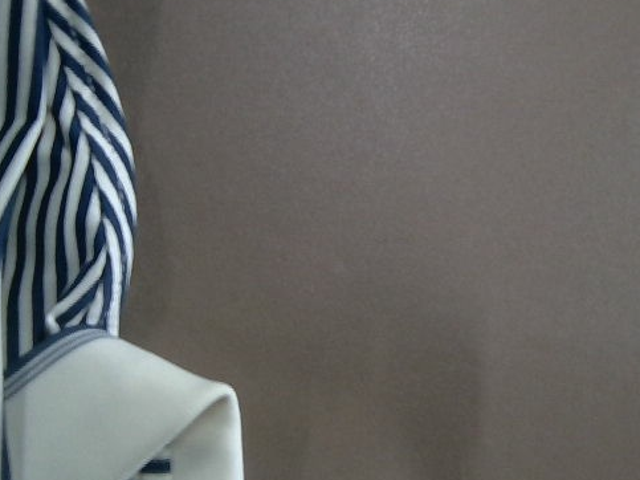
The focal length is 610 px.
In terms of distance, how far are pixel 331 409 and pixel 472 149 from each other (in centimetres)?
9.1

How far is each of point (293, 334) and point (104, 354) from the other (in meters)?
0.058

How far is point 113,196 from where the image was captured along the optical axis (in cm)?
15.3

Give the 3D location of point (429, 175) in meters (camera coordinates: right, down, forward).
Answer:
(0.034, -0.020, 0.191)

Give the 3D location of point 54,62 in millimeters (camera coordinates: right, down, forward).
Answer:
(-66, -44, 153)

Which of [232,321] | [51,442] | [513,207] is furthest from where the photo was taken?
[513,207]

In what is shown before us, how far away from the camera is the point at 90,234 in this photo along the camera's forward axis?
0.490ft

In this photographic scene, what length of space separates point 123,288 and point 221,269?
29 mm

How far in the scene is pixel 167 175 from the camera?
0.569 feet

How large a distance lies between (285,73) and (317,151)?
2.5cm

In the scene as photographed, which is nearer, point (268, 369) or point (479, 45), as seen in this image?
point (268, 369)

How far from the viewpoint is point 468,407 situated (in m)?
0.186

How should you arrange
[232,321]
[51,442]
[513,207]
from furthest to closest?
[513,207], [232,321], [51,442]

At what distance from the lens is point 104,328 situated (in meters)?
0.146

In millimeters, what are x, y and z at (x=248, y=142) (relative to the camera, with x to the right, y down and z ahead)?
(-21, -28, 179)

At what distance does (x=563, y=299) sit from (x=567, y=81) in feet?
0.235

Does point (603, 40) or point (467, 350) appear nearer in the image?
point (467, 350)

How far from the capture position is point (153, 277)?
0.170 m

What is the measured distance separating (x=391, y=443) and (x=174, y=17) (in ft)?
0.457

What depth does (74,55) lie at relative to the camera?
0.509 ft

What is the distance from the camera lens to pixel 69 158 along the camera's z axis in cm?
15.1

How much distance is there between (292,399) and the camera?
174 millimetres

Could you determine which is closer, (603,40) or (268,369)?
(268,369)
